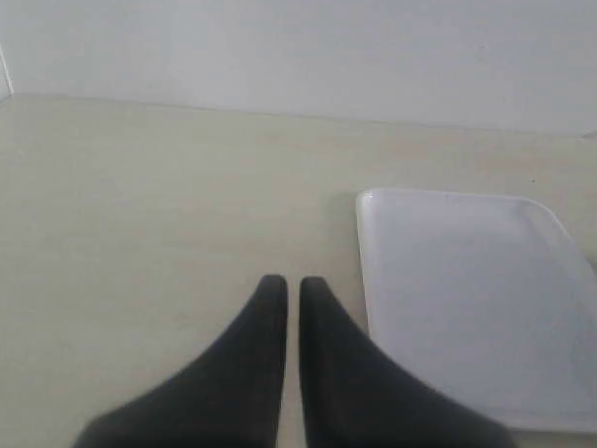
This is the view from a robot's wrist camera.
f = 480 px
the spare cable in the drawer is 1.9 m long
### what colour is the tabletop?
light beige

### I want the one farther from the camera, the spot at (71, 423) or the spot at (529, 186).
The spot at (529, 186).

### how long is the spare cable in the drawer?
1.9 m

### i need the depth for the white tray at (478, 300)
375 mm.

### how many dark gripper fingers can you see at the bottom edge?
two

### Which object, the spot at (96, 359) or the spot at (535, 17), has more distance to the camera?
The spot at (535, 17).

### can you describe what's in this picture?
a shallow white tray sits on the right side of a pale, mostly empty table, with two dark blurry gripper fingers in the foreground and a light wall behind.

